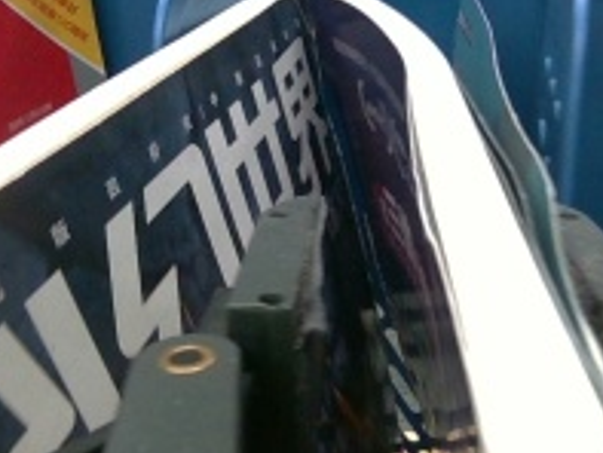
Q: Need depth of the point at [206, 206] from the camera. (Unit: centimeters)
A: Approximately 12.1 cm.
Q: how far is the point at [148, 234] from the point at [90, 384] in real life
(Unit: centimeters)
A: Approximately 3.1 cm.
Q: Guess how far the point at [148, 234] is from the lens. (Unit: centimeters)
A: Approximately 10.3 cm.
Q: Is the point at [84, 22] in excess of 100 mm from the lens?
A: Yes.
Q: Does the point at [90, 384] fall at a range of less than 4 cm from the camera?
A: No.
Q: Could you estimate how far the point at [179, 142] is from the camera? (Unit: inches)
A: Approximately 3.9 in.
